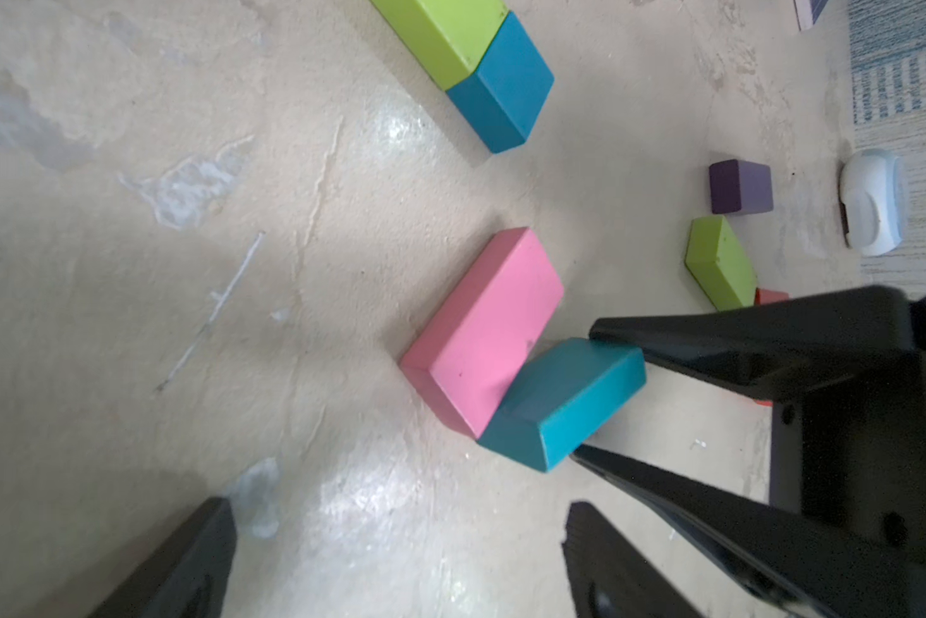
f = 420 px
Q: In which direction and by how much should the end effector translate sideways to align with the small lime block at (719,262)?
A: right: 16.7 cm
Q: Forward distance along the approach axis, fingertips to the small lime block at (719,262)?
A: about 14.3 cm
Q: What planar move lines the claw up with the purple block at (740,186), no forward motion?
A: right: 19.5 cm; up: 2.4 cm
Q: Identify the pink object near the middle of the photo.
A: It is a pink rectangular block.
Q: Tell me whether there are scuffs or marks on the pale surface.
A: Yes, the pale surface has several scuffs and marks on it.
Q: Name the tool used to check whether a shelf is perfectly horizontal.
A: A spirit level
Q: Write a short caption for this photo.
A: Robot gripper among colorful blocks
